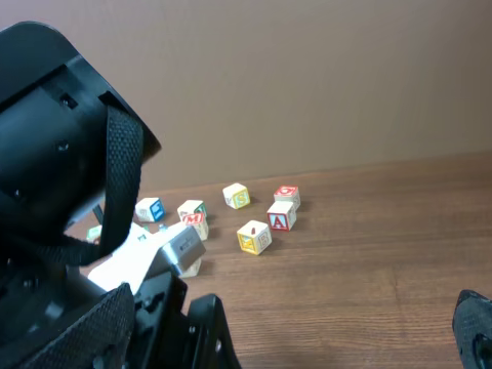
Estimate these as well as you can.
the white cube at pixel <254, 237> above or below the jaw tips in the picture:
above
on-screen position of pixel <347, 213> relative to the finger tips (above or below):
above
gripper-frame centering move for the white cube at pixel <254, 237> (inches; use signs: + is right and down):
-2, 6
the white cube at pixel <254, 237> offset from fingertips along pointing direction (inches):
11
